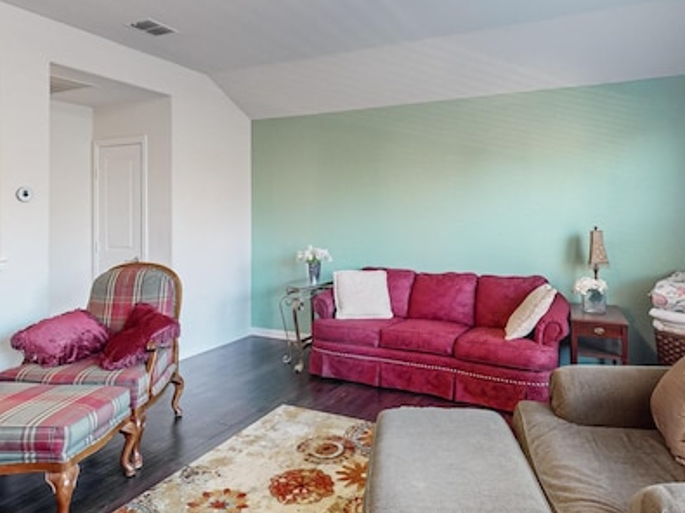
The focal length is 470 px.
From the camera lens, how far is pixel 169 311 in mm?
3198

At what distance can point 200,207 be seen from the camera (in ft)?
15.2

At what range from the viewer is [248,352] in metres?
4.71

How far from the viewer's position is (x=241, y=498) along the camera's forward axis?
233 cm

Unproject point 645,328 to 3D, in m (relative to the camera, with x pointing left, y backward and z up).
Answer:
(-2.43, -3.86, -0.56)

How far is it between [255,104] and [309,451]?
355cm

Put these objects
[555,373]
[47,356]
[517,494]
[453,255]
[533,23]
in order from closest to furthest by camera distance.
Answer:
[517,494]
[555,373]
[47,356]
[533,23]
[453,255]

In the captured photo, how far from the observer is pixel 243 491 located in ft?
7.81

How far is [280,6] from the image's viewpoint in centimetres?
304

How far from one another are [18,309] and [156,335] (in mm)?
1220

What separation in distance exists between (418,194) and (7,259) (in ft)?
10.8

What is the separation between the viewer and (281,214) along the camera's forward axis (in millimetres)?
5176

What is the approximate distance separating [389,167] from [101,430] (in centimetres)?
329

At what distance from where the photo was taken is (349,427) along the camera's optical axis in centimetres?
308

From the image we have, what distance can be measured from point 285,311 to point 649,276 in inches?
134

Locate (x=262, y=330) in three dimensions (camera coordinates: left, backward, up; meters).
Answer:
(0.88, -5.36, -0.79)

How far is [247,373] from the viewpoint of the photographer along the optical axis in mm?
4104

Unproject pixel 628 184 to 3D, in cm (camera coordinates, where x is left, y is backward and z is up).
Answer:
(-232, -378, 60)

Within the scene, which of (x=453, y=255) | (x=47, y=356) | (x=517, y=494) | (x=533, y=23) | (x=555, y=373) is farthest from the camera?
(x=453, y=255)

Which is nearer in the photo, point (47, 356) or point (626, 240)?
point (47, 356)

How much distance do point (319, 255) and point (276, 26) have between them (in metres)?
2.12

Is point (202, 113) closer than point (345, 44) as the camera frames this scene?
No

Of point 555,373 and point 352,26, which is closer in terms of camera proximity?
point 555,373
